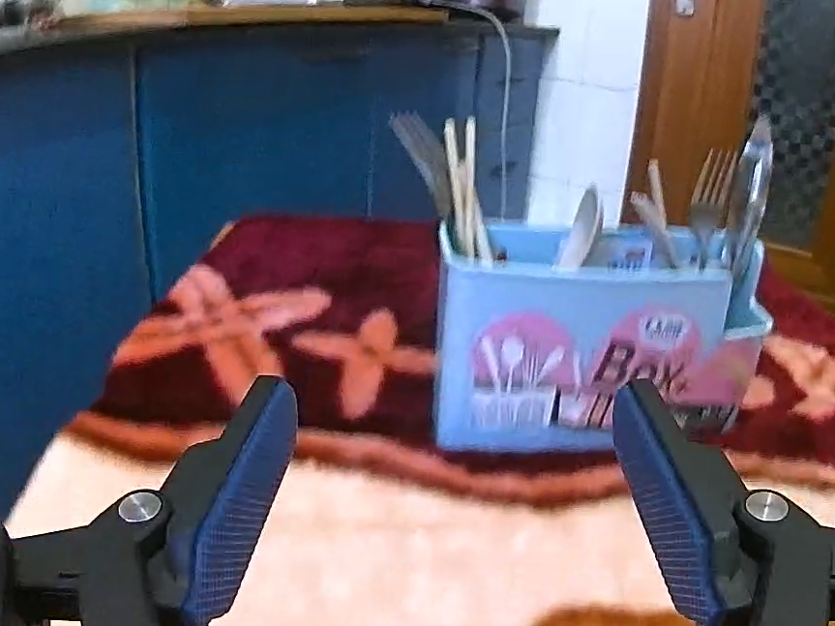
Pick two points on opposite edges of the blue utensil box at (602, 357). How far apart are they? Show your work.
Real size ≈ 12.6 cm
Endpoints: (600, 450), (607, 231)
Size in the image = √((607 − 600)² + (450 − 231)²) = 219 px
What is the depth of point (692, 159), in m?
1.46
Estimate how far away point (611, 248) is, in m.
0.34
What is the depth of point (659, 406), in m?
0.10
